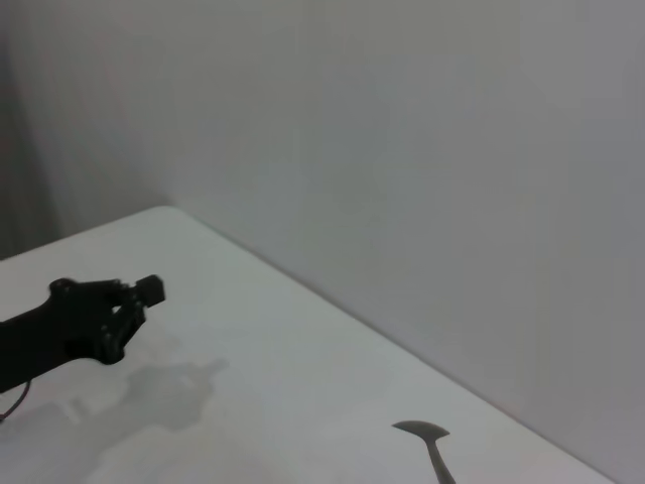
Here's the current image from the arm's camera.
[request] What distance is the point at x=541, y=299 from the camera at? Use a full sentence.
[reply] The point at x=541, y=299 appears at a camera distance of 45.0 centimetres.
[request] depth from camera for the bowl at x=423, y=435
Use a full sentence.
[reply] Looking through the camera, the bowl at x=423, y=435 is about 52.0 centimetres away.
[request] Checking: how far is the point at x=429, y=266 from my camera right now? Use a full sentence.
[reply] In camera coordinates, the point at x=429, y=266 has a depth of 51.9 centimetres.
